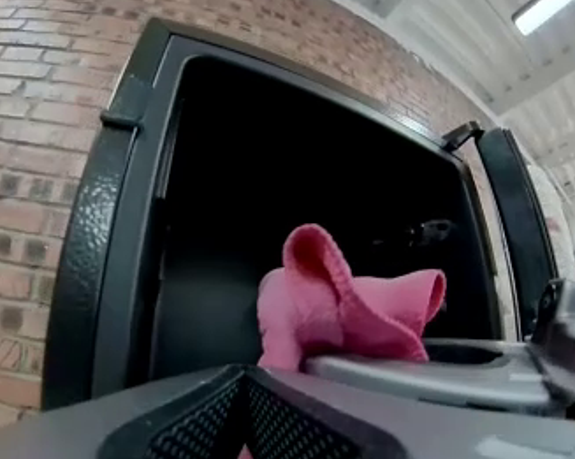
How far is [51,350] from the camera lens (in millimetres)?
72

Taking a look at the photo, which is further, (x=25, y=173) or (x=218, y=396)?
(x=25, y=173)

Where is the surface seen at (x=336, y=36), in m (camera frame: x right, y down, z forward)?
(0.248, -0.874, 1.067)

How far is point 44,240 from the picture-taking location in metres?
0.346

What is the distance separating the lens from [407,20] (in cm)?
157.8

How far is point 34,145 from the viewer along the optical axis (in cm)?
37.0

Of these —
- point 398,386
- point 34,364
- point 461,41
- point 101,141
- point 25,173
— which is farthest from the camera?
point 461,41

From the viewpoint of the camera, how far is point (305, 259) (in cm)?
11.7

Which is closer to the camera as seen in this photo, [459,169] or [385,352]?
[385,352]

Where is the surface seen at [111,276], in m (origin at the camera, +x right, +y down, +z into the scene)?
(-0.072, 0.020, 0.093)

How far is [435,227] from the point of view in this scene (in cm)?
28.9

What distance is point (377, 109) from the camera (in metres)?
0.240

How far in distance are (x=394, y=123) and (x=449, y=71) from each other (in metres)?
2.324

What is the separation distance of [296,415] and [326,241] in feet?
0.218

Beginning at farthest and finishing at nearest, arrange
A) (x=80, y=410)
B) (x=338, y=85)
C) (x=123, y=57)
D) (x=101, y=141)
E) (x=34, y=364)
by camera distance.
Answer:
(x=123, y=57) → (x=34, y=364) → (x=338, y=85) → (x=101, y=141) → (x=80, y=410)

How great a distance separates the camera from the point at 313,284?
11.5 centimetres

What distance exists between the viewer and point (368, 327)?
0.357ft

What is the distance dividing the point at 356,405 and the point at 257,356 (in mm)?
388

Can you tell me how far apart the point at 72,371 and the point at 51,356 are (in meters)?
0.010

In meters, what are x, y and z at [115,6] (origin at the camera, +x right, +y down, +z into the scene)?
(-0.489, -0.691, 0.558)

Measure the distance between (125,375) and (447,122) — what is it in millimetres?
1739

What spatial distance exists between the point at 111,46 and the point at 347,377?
826 millimetres

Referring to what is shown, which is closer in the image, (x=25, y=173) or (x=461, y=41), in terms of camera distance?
(x=25, y=173)
